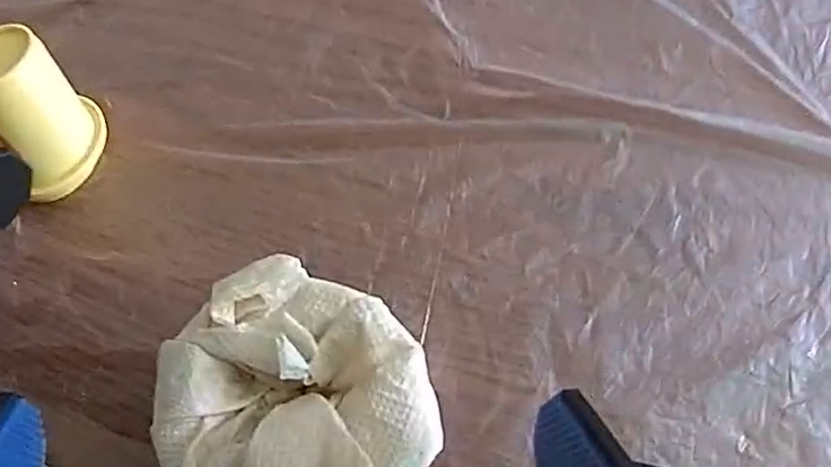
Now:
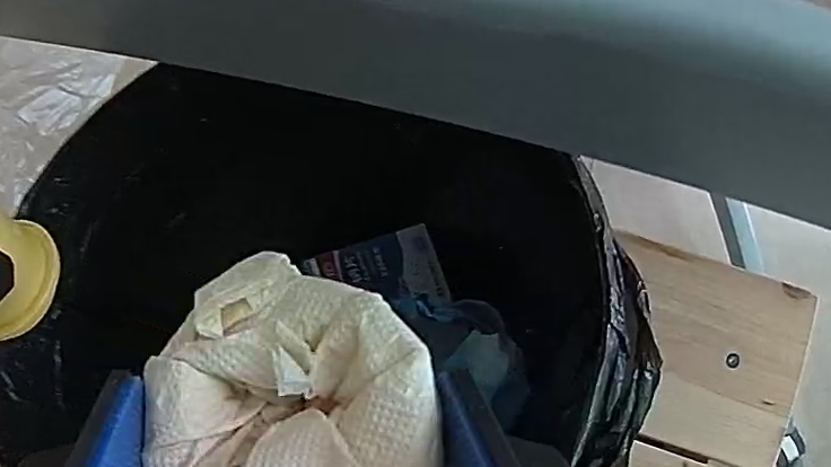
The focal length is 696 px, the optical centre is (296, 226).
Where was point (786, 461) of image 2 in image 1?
out of view
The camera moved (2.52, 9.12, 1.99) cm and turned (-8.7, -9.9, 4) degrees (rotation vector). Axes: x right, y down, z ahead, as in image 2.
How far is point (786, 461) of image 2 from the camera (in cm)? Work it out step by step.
Match in image 1: out of view, so can't triangulate
Estimated depth: about 63.7 cm
